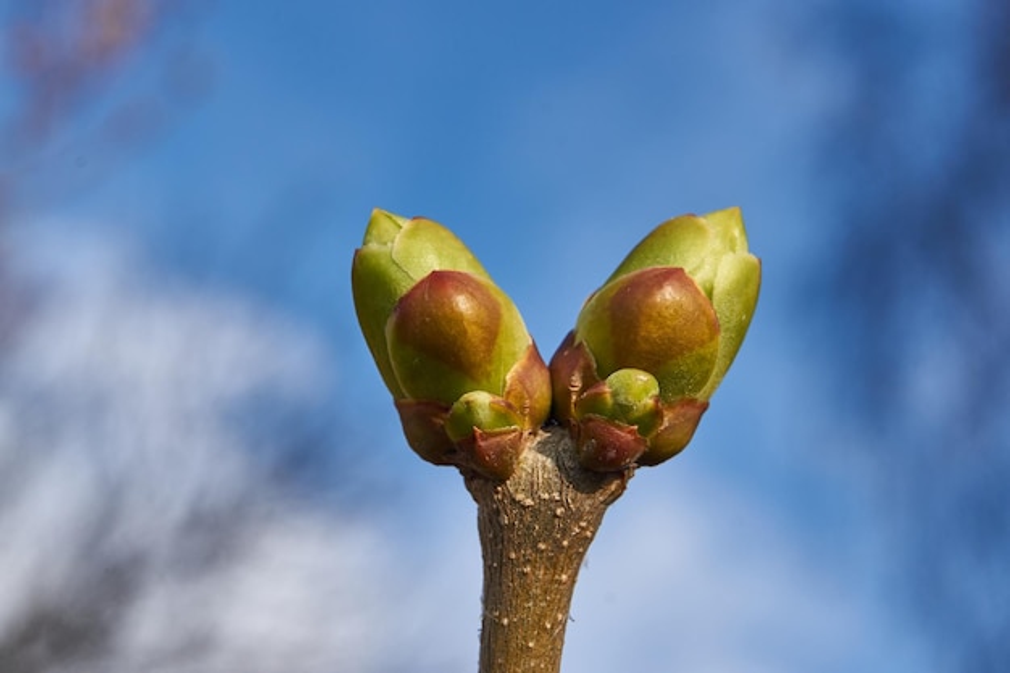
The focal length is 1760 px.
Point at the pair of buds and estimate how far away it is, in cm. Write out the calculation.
Pixel: (591, 370)
Edges: (371, 351), (742, 338)
Apparent size = sqrt((742 - 371)^2 + (351 - 338)^2) = 371 px
Actual size ≈ 1.6 cm
Distance from the camera = focal length * actual size / apparent size = 1760 * 1.6 / 371 = 7.6 cm
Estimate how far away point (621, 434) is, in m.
0.073
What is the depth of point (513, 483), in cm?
7.4
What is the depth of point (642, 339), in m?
0.073
